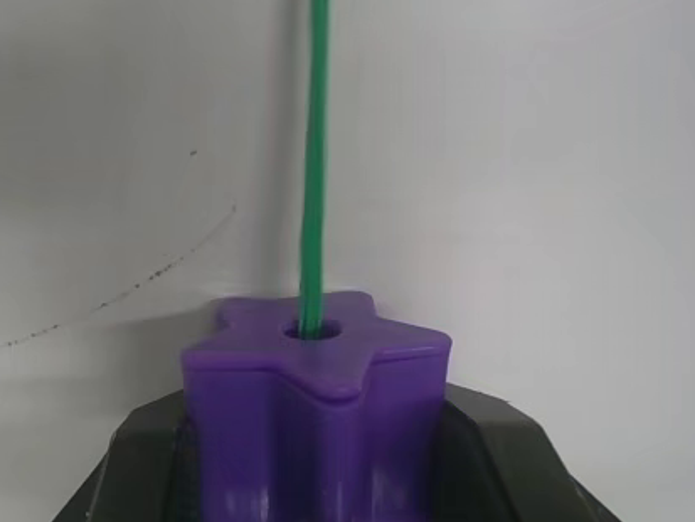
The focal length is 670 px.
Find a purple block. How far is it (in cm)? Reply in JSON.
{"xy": [315, 430], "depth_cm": 7.5}
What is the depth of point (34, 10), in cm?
8.4
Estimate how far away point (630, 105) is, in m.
0.094
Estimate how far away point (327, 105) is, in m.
0.090
